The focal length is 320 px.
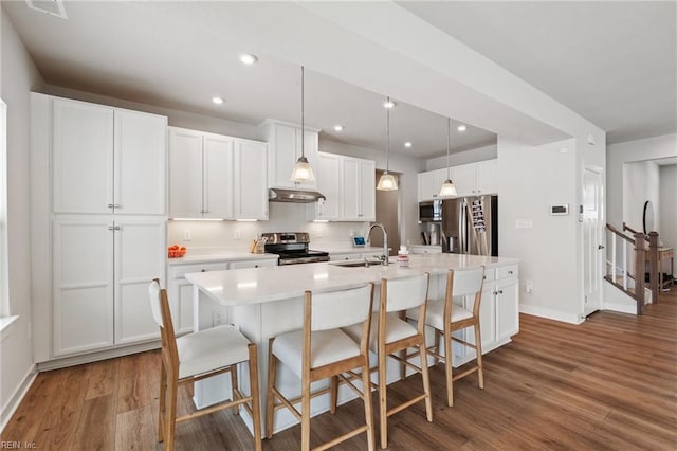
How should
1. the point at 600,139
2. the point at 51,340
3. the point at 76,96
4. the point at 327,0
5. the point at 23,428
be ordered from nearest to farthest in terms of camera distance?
the point at 327,0 → the point at 23,428 → the point at 51,340 → the point at 76,96 → the point at 600,139

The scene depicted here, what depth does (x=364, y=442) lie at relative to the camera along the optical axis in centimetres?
182

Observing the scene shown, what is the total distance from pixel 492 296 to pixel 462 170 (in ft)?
9.88

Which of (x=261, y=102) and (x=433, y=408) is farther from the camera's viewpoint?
(x=261, y=102)

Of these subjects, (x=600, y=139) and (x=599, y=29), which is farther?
(x=600, y=139)

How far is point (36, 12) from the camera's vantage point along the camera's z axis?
6.79 ft

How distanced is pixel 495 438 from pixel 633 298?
415 centimetres

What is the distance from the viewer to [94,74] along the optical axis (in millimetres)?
2895

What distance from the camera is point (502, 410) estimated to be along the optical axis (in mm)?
2123

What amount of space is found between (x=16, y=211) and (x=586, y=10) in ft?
13.4

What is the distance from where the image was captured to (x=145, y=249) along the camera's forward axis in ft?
10.2

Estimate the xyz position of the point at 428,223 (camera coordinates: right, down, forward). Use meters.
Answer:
(1.69, -0.03, 6.00)

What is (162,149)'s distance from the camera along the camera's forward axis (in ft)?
10.5

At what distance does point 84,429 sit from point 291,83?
9.89 feet

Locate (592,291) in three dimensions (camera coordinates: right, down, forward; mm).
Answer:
(3588, 932, 4531)

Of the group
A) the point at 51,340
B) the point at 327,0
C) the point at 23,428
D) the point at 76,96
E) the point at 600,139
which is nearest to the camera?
the point at 327,0

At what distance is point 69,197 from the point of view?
9.16 ft

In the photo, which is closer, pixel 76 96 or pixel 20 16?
pixel 20 16

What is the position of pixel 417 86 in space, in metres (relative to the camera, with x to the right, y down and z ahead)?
(0.58, -1.03, 2.37)

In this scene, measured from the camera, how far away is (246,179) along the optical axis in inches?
159

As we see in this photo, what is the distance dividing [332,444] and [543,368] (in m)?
2.13

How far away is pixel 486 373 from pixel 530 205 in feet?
8.86

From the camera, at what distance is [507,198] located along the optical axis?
15.3 ft
